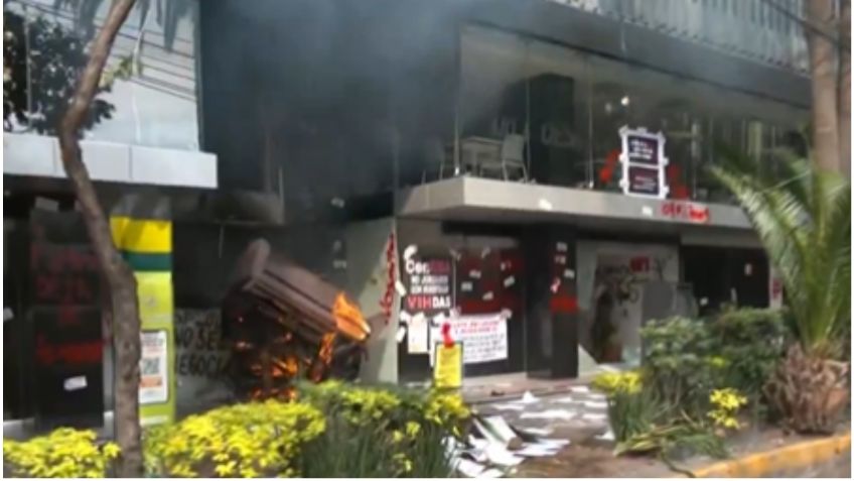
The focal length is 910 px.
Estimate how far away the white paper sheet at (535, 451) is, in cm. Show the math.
Endpoints: (517, 450), (559, 450)
Real span ≈ 32.7 cm
Apparent span = 559 − 517 = 42 px
Depth = focal length × real span / apparent span = 910 × 32.7 / 42 = 708.5 cm
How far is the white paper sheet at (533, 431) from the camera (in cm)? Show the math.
Endpoints: (516, 429), (553, 431)
Real span ≈ 34.4 cm
Apparent span = √((553 − 516)² + (431 − 429)²) = 37 px
Depth = focal length × real span / apparent span = 910 × 34.4 / 37 = 846.1 cm
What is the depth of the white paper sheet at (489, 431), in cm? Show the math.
Endpoints: (472, 420), (505, 445)
Real span ≈ 31.1 cm
Apparent span = √((505 − 472)² + (445 − 420)²) = 41 px
Depth = focal length × real span / apparent span = 910 × 31.1 / 41 = 690.3 cm
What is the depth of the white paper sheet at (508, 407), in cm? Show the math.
Endpoints: (492, 406), (525, 407)
Real span ≈ 38.4 cm
Apparent span = √((525 − 492)² + (407 − 406)²) = 33 px
Depth = focal length × real span / apparent span = 910 × 38.4 / 33 = 1058.9 cm
